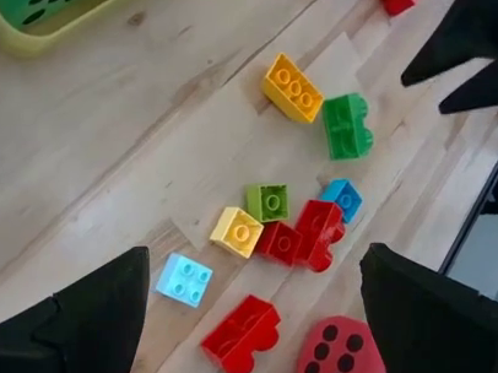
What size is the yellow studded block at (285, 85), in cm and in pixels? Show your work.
Actual size: about 6.3 cm
Edge pixels: (269, 68), (315, 117)
Apparent size = sqrt((315 - 269)^2 + (117 - 68)^2) = 67 px
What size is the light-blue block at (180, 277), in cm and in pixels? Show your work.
Actual size: about 3.6 cm
Edge pixels: (164, 270), (205, 289)
Apparent size = sqrt((205 - 164)^2 + (289 - 270)^2) = 45 px
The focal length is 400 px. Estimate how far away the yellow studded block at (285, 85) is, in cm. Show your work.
Distance from the camera = focal length * actual size / apparent size = 400 * 6.3 / 67 = 37.6 cm
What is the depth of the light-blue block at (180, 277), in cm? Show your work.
Distance from the camera = focal length * actual size / apparent size = 400 * 3.6 / 45 = 32.0 cm
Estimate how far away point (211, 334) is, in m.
0.33
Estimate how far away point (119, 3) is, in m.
0.30
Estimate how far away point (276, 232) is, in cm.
35.6
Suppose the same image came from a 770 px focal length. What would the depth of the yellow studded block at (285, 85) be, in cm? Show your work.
Distance from the camera = focal length * actual size / apparent size = 770 * 6.3 / 67 = 72.4 cm
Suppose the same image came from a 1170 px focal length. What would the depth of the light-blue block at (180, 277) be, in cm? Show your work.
Distance from the camera = focal length * actual size / apparent size = 1170 * 3.6 / 45 = 93.6 cm
